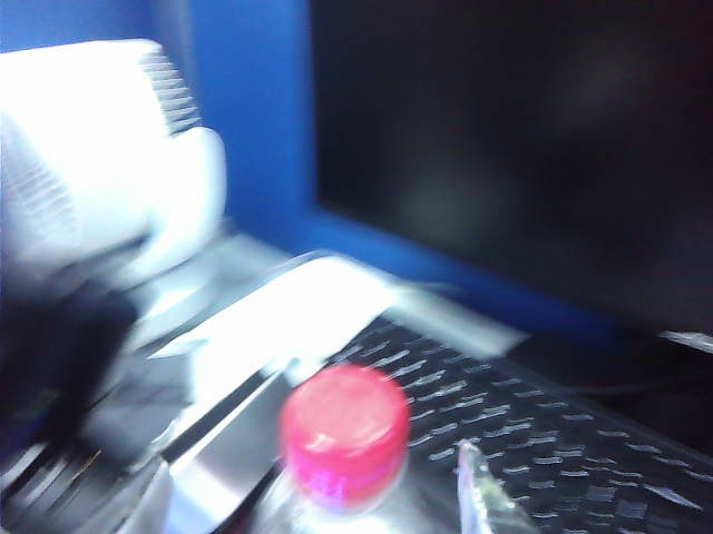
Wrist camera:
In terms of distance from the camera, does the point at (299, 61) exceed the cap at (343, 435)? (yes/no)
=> Yes.
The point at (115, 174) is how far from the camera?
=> Around 46.2 cm.
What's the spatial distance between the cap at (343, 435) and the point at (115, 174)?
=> Around 41.7 cm.
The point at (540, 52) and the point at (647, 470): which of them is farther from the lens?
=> The point at (647, 470).
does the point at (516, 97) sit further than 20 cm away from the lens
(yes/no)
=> Yes.
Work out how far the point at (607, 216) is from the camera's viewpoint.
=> Around 29.6 cm.
